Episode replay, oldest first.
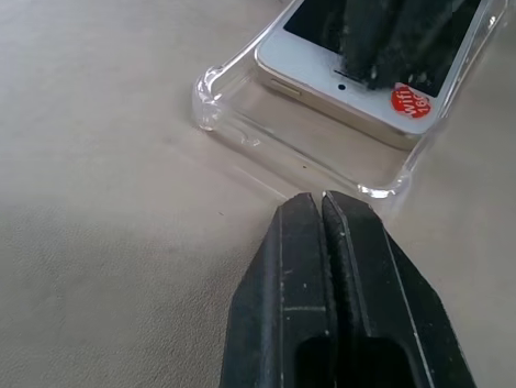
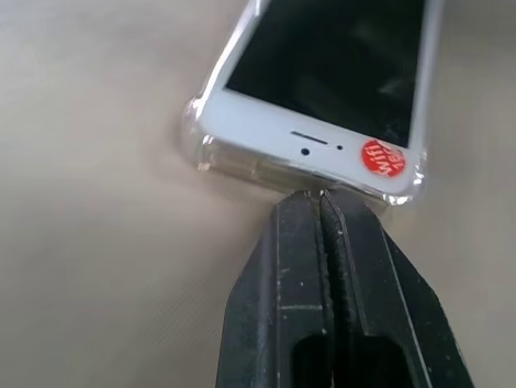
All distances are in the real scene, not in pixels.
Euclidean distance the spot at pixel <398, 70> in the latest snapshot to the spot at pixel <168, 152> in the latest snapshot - 3 inches.
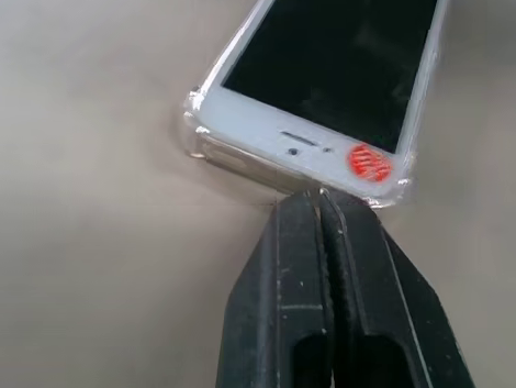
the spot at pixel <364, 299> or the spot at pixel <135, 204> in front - The spot at pixel <364, 299>.
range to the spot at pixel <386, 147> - 4 inches.
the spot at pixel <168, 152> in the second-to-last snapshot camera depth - 4 inches.
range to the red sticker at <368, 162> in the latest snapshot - 4 inches.
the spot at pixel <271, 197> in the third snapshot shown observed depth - 4 inches.
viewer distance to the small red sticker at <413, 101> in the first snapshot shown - 4 inches.
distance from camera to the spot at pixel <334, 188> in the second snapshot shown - 4 inches.
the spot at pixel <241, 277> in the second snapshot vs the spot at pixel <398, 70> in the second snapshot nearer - The spot at pixel <241, 277> in the second snapshot.
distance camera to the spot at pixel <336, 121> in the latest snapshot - 4 inches.
